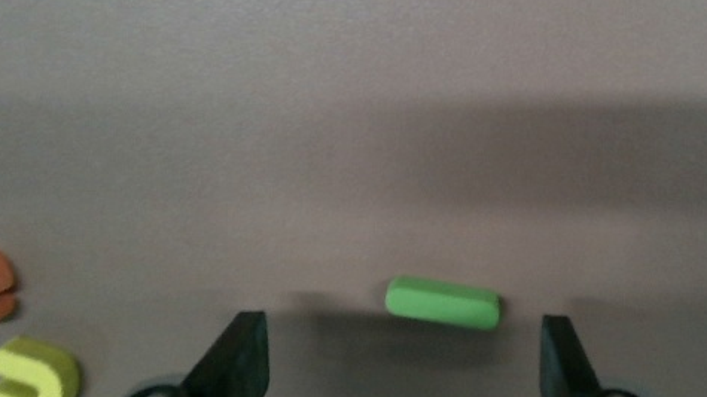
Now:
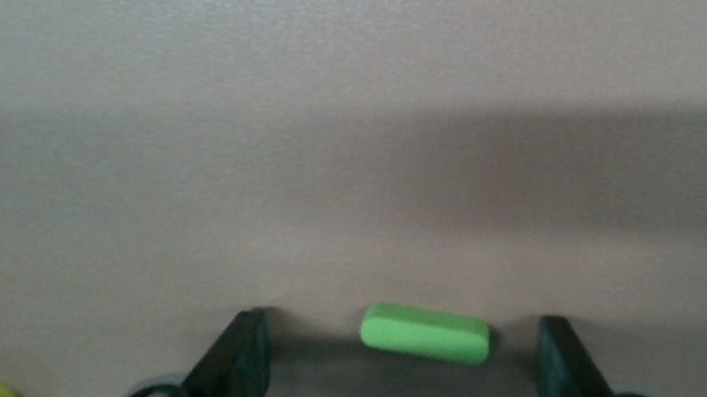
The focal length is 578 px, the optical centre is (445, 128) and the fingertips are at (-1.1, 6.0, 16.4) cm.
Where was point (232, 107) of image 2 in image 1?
[270, 102]
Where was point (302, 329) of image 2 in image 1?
[332, 299]
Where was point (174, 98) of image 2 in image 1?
[217, 93]
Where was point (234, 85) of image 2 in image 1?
[272, 82]
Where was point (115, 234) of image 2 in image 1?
[163, 214]
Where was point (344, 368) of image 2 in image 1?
[370, 332]
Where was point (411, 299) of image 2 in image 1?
[430, 272]
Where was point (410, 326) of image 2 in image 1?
[429, 296]
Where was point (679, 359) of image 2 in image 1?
[665, 326]
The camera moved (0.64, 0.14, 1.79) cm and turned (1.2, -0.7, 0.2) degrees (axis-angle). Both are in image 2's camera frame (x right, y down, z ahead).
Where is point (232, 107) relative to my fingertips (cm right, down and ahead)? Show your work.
Match in image 1: (270, 102)
Lens distortion: small
Without the rotation = (270, 102) rotated by (-1.2, 0.7, -0.2) degrees = (278, 115)
Parallax in x = 278 - 232 = 46 px
Pixels from centre = 278 - 445 = -167 px
Depth = (focal length * move right - pixels from centre * move ahead) / parallax = (578 * 0.64 - (-167) * 1.79) / 46 = (369.92 - (-298.93)) / 46 = 668.85 / 46 = 14.5 cm
Right of the camera = (x - centre x) * depth / focal length = (232 - 445) * 14.5 / 578 = -5.3 cm
Down from the camera = (y - centre y) * depth / focal length = (107 - 128) * 14.5 / 578 = -0.5 cm
Offset = (right, down, depth) - fingertips = (-5.3, -0.5, 14.5) - (-1.1, 6.0, 16.4) = (-4.2, -6.5, -1.9) cm
Would the fingertips close on that exact spot? no
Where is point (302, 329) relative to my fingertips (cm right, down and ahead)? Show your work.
Match in image 1: (332, 299)
Lens distortion: small
Without the rotation = (332, 299) rotated by (-1.2, 0.7, -0.2) degrees = (339, 312)
Parallax in x = 339 - 302 = 37 px
Pixels from centre = 339 - 445 = -106 px
Depth = (focal length * move right - pixels from centre * move ahead) / parallax = (578 * 0.64 - (-106) * 1.79) / 37 = (369.92 - (-189.74)) / 37 = 559.66 / 37 = 15.1 cm
Right of the camera = (x - centre x) * depth / focal length = (302 - 445) * 15.1 / 578 = -3.7 cm
Down from the camera = (y - centre y) * depth / focal length = (329 - 128) * 15.1 / 578 = 5.3 cm
Offset = (right, down, depth) - fingertips = (-3.7, 5.3, 15.1) - (-1.1, 6.0, 16.4) = (-2.6, -0.7, -1.3) cm
Would the fingertips close on that exact spot? maybe
